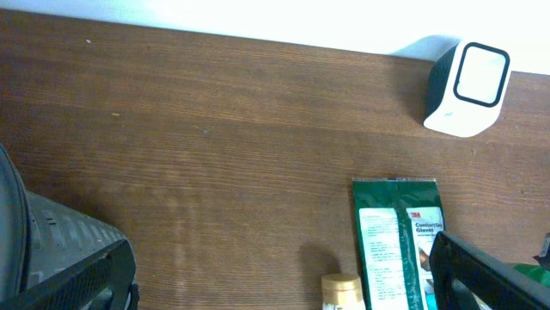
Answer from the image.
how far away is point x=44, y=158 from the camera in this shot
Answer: Approx. 0.363 m
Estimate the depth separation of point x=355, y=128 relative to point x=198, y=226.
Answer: Approx. 0.072 m
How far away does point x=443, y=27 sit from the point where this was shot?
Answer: Approx. 0.424 m
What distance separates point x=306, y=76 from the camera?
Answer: Approx. 0.453 m
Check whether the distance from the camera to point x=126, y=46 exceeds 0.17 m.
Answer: Yes
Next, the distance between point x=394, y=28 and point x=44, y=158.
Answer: Approx. 0.535 m
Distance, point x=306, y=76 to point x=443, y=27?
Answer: Approx. 0.222 m
